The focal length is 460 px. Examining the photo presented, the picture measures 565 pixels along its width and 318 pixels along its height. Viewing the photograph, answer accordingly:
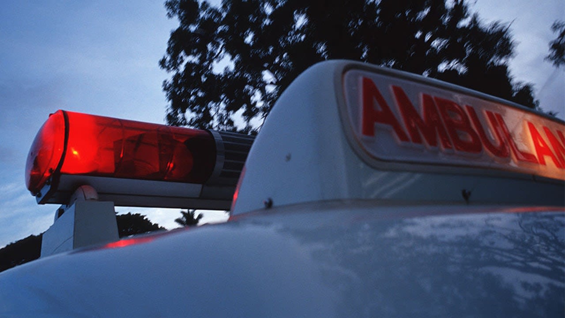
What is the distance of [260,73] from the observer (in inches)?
569

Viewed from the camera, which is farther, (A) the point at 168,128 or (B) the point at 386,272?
(A) the point at 168,128

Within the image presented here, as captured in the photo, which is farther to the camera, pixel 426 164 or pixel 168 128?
pixel 168 128

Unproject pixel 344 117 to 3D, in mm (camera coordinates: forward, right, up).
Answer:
(1417, 191, 130)

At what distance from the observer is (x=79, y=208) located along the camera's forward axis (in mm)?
2580

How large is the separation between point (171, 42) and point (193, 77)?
139cm

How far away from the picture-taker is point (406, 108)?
154 cm

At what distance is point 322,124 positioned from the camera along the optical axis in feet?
4.69

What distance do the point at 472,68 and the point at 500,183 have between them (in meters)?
10.1

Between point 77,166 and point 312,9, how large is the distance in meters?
10.2

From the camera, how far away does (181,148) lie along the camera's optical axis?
11.0 ft

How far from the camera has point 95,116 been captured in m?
3.09

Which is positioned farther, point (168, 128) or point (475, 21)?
point (475, 21)

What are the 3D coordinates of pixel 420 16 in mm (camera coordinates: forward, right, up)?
(11547, 3491, 3614)

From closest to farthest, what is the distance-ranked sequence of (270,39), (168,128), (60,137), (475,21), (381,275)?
1. (381,275)
2. (60,137)
3. (168,128)
4. (475,21)
5. (270,39)

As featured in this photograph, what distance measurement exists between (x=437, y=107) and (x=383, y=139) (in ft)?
1.11

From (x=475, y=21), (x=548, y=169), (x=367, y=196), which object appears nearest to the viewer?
(x=367, y=196)

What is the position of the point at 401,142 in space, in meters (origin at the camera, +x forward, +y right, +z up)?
(1.44, 0.38, 0.05)

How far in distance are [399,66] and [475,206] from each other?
413 inches

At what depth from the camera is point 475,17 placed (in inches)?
454

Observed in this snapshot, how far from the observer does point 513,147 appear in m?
1.77

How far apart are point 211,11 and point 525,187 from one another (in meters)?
14.5

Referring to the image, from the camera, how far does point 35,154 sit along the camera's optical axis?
2.98 meters
